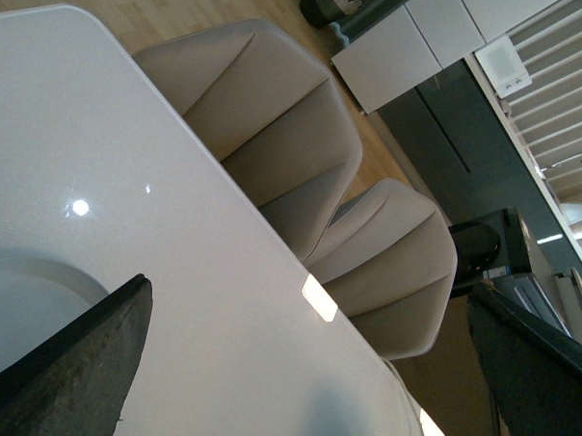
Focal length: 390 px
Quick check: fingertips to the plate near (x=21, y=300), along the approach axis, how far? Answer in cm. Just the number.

19.6

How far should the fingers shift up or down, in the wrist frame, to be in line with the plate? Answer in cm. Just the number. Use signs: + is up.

-18.9

